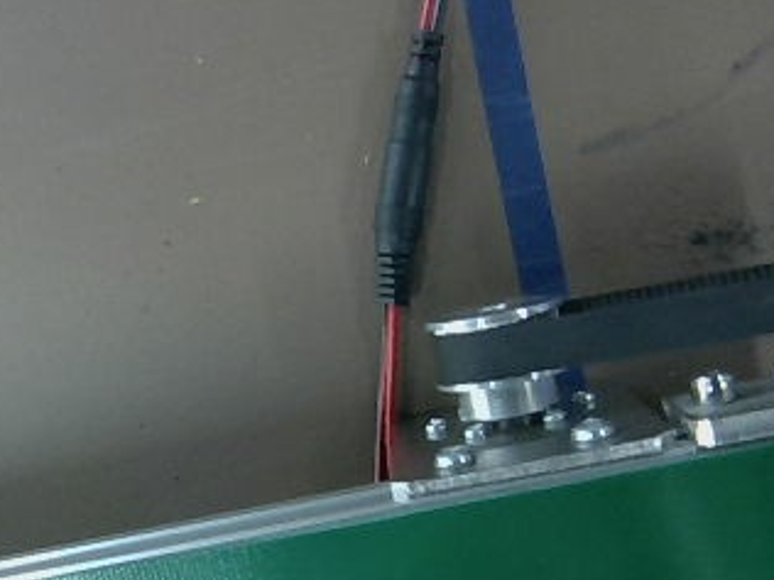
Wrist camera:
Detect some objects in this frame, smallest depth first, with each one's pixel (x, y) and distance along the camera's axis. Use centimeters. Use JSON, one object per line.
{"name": "metal bracket", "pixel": [439, 453], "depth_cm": 20.8}
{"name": "metal pulley", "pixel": [491, 400], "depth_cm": 22.1}

